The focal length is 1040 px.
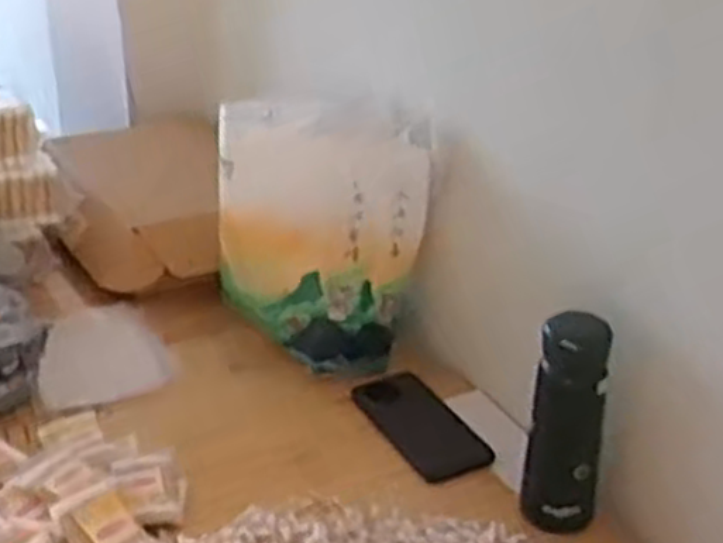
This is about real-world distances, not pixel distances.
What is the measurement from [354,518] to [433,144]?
340mm

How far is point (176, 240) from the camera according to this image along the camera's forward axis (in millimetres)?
1083

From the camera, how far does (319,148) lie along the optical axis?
3.099 feet

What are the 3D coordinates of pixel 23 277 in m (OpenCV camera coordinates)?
(-0.355, 0.006, 1.078)

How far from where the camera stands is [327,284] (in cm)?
96.2

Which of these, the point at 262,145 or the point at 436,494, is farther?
the point at 262,145

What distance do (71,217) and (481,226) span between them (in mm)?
520

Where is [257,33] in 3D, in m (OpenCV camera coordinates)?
(-0.126, -0.288, 1.245)

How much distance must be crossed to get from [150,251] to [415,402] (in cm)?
34.8

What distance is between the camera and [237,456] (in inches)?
36.79

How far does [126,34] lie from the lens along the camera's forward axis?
1.40 meters

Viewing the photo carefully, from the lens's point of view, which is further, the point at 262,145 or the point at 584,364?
the point at 262,145

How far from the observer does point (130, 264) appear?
1112 mm

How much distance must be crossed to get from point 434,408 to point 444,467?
0.07 m

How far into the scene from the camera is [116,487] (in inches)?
31.94

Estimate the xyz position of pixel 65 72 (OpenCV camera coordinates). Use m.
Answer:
(-0.452, -0.304, 1.563)

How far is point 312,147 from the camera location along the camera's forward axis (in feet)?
3.10

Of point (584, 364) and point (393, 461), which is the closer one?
point (584, 364)

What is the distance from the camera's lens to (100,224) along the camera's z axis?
1.13 m

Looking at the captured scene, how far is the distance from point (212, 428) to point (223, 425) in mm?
11

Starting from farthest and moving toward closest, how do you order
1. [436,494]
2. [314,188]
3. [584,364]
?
1. [314,188]
2. [436,494]
3. [584,364]

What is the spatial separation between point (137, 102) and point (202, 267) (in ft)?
1.41

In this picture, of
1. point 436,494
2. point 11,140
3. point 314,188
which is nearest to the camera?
point 436,494
